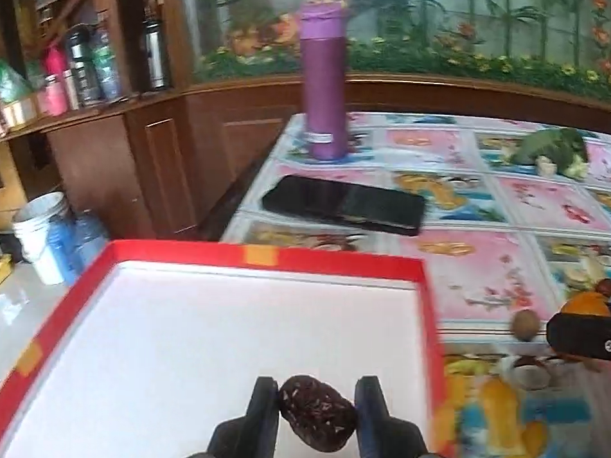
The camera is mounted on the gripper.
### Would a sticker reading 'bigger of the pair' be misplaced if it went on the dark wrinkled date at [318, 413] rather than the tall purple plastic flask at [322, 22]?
yes

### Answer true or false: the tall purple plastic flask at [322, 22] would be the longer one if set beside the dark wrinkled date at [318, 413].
true

